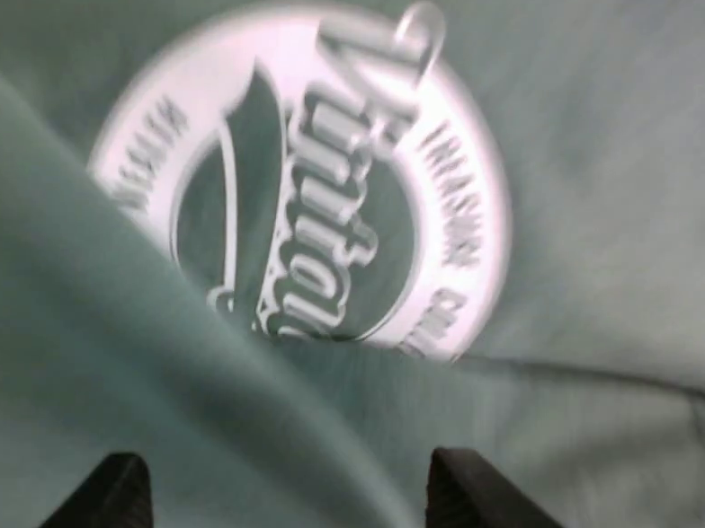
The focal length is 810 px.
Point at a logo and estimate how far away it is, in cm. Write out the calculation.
Position in the image: (297, 161)
Opposite edges: (94, 178), (503, 181)
Size in the image = √((503 − 94)² + (181 − 178)²) = 409 px
True size ≈ 8.2 cm
Depth = focal length × true size / size in the image = 810 × 8.2 / 409 = 16.2 cm
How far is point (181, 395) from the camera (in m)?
0.168
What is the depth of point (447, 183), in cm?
16.5
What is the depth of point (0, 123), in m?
0.155
